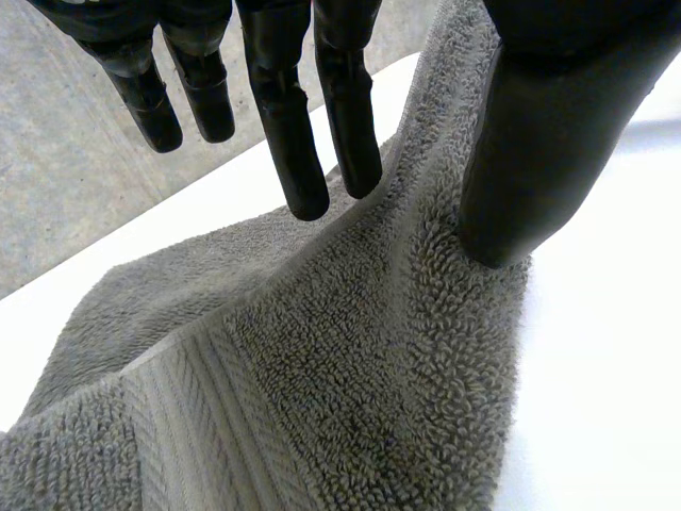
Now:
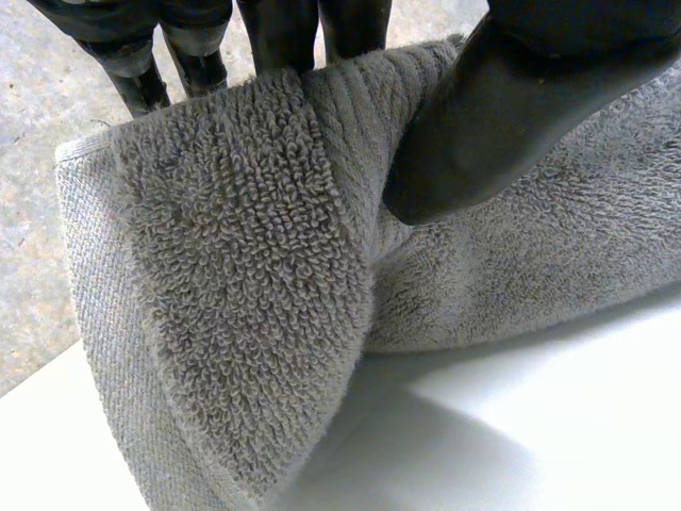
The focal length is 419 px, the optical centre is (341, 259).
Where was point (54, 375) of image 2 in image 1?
out of view
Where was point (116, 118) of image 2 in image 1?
[30, 76]
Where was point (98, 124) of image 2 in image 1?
[7, 80]
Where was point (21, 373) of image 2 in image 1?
out of view
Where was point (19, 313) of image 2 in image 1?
out of view
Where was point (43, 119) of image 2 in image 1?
out of view
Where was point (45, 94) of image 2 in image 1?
out of view
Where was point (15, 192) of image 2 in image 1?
out of view
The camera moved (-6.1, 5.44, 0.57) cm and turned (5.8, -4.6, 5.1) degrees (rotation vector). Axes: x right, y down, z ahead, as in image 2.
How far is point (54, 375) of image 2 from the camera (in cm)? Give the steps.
In image 1: out of view, so can't triangulate
Estimated depth ≈ 50.4 cm
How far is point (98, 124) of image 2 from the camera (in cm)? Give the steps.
In image 1: (7, 80)
Lens distortion: small
Corrected for the turn = (7, 80) rotated by (-5.8, 4.6, -5.1) degrees = (57, 163)
Shift in x = 57 − 98 = -41 px
Pixels from centre = 57 − 341 = -284 px
Depth = (focal length × move right − pixels from centre × move ahead) ÷ shift = (419 × (-6.1) − (-284) × 0.57) ÷ (-41) = (-2555.9 − (-161.88)) ÷ (-41) = -2394.02 ÷ (-41) = 58.4 cm
